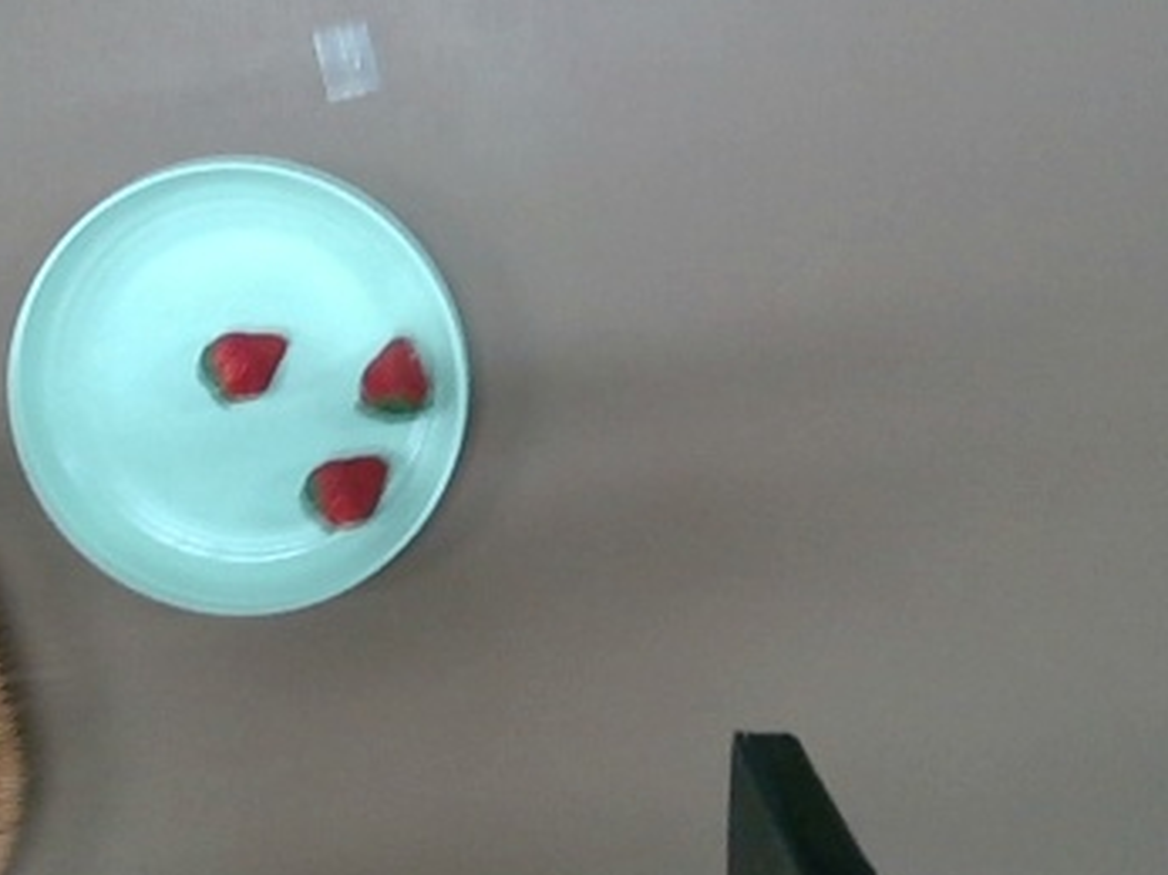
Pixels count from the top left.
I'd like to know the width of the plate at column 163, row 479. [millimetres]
197 millimetres or so.

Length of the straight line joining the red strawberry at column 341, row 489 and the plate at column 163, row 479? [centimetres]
The distance is about 8.4 centimetres.

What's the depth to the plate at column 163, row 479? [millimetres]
It's roughly 584 millimetres from the lens.

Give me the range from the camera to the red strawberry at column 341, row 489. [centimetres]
56.3 centimetres, roughly.

